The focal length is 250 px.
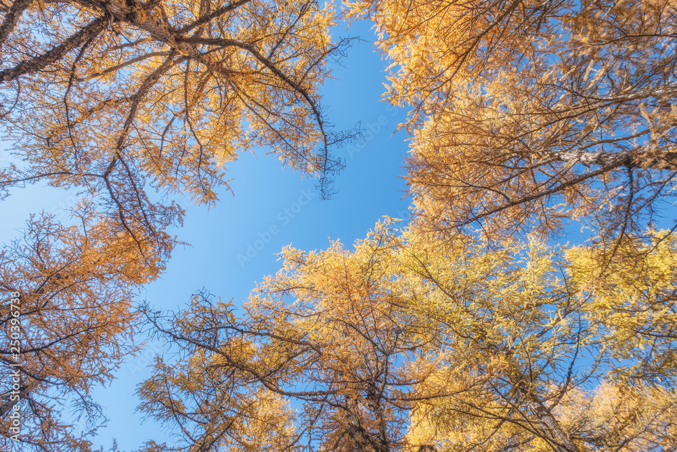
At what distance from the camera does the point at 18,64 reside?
111 inches

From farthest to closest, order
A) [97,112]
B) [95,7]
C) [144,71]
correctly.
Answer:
[144,71]
[97,112]
[95,7]

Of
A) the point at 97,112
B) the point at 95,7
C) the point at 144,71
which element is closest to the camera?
the point at 95,7

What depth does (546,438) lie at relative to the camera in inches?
104

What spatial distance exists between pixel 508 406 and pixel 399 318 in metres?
1.98

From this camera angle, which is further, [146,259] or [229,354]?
[146,259]

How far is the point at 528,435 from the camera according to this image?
4688 millimetres

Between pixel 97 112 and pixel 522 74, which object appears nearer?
pixel 522 74

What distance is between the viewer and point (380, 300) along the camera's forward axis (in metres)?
4.39

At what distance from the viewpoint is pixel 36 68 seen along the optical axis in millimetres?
2832

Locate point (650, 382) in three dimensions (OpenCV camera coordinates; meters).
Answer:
(4.79, 2.40, 3.85)

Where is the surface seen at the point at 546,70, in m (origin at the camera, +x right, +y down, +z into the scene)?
(2.62, -1.96, 3.16)

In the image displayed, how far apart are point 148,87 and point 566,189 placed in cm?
617

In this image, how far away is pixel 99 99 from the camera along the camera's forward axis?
11.5 feet

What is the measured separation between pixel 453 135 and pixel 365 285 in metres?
2.54

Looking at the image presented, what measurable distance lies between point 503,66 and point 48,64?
578 centimetres

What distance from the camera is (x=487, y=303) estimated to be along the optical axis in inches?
189

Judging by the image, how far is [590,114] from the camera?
9.47 ft

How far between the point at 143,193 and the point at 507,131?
520cm

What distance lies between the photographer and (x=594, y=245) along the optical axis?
3.01 meters

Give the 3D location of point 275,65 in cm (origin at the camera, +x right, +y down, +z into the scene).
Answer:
(-87, -222, 347)

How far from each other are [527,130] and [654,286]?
4.02m
